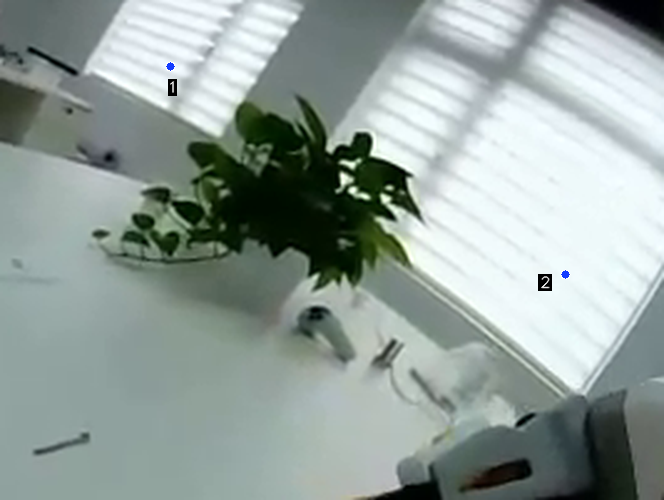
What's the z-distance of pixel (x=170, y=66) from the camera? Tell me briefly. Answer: Estimated at 3.51 m.
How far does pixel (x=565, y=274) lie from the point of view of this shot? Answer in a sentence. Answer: Its depth is about 2.35 m.
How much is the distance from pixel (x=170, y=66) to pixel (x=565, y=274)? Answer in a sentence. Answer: It's about 2.87 m.
